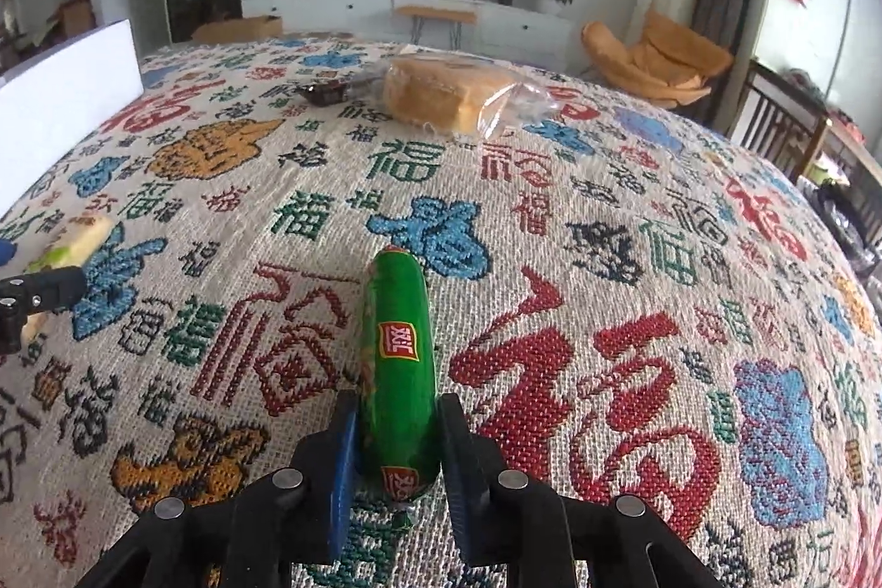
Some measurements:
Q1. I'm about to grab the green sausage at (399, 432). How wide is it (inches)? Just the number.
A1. 0.8

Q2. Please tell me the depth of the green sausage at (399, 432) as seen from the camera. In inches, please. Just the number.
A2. 3.8

